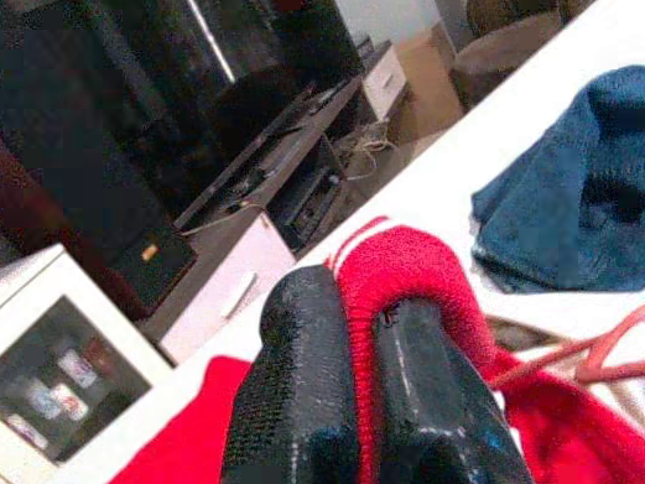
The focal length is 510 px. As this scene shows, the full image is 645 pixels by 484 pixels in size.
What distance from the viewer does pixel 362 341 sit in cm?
7.6

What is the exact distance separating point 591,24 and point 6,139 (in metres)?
1.184

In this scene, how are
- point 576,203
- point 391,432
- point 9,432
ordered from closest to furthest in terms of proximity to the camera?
point 391,432 < point 576,203 < point 9,432

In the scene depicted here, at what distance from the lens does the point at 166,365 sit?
1.150 m

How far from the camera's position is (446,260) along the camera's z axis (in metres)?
0.083

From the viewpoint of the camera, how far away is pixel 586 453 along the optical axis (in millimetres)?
207

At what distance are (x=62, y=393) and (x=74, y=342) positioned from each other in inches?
4.13

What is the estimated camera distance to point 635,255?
0.444m

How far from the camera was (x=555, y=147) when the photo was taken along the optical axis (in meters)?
0.459

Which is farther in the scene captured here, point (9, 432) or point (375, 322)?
point (9, 432)

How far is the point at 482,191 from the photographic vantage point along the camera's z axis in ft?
1.920

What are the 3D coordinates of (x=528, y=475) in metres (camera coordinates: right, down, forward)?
(0.025, 0.029, 0.062)

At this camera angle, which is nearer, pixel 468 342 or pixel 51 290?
pixel 468 342

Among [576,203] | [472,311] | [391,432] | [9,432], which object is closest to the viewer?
[391,432]

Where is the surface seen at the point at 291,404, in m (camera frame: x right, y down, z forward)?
(-0.004, 0.020, 0.060)

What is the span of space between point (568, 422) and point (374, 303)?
18.1 centimetres

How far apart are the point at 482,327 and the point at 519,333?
27.8 cm

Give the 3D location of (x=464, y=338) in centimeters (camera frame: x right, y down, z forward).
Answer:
(2.4, 1.6, 8.4)

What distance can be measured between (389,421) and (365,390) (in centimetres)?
1.1

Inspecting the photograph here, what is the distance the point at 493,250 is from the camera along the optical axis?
495 millimetres

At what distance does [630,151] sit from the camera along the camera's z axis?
44.3cm

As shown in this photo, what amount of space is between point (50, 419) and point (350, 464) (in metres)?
1.125

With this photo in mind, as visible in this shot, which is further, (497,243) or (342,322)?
(497,243)
